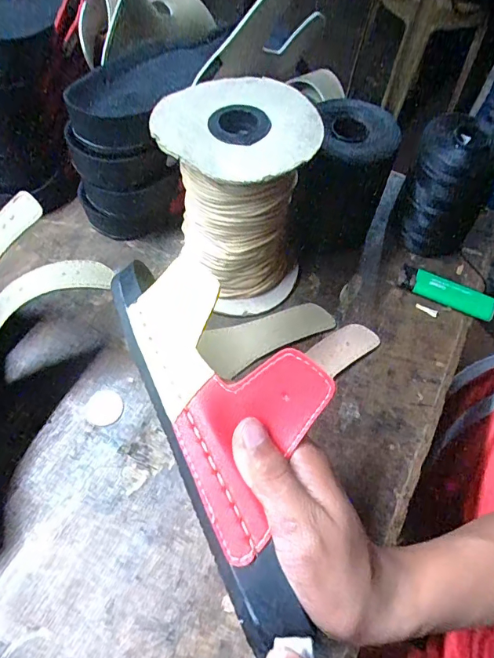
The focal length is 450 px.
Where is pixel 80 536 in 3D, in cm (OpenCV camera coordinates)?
(-10.4, 13.0, 28.1)

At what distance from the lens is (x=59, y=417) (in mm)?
320

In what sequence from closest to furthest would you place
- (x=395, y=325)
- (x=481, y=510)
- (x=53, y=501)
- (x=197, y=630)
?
1. (x=197, y=630)
2. (x=53, y=501)
3. (x=395, y=325)
4. (x=481, y=510)

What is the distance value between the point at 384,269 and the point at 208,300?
0.218 metres

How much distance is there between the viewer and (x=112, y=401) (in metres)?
0.327

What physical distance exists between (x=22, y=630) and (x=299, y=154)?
316 mm

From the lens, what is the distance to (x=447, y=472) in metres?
0.450

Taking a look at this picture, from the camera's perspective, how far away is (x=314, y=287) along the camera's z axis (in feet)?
1.272

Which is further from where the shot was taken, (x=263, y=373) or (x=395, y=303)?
(x=395, y=303)

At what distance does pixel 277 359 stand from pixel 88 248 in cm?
24.8

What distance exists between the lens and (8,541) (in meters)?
0.279

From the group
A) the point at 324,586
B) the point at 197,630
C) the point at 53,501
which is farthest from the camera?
the point at 53,501

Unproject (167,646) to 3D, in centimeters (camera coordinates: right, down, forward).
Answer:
(-4.5, 18.0, 25.4)

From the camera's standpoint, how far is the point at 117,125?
1.025ft

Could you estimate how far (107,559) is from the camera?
27.5cm

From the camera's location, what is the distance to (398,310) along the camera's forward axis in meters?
0.375

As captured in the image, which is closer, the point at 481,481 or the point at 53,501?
the point at 53,501

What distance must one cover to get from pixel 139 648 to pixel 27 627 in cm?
6.5

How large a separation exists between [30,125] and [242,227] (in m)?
0.241

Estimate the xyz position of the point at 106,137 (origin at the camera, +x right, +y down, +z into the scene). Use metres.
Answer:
(-0.100, -0.137, 0.319)

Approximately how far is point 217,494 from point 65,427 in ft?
0.486

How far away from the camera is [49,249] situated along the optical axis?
392 mm

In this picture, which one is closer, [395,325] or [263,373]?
[263,373]
